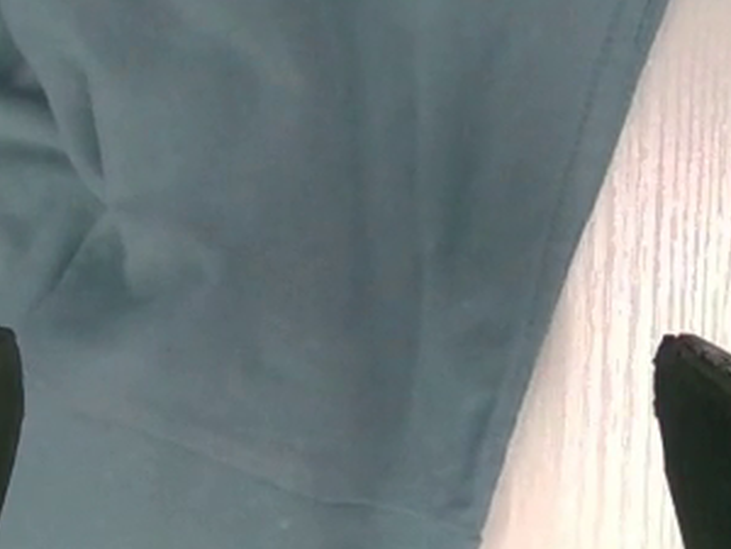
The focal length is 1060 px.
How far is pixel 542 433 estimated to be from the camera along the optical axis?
0.24 meters

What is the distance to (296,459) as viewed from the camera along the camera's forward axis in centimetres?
24.6

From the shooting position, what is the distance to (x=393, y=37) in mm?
231

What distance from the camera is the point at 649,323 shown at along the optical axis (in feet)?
0.77

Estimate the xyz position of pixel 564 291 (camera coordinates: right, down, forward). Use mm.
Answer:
(44, 3, 236)

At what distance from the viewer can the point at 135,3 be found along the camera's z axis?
0.768ft

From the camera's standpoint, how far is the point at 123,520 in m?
0.25

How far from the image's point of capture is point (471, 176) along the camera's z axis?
234 millimetres

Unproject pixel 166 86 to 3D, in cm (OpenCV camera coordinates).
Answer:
(-4.5, -4.3, 23.7)

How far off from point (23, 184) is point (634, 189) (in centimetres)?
13.9

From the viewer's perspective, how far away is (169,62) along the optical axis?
0.773ft

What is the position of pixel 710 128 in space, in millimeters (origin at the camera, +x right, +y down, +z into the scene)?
(75, -32, 229)

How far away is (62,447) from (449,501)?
9.1 centimetres

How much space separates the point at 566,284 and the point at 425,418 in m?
0.04

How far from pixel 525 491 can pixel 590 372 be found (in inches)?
1.23

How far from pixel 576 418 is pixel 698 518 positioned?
0.11m

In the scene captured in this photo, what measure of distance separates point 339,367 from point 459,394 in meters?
0.03

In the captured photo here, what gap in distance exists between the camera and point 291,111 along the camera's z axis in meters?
0.23
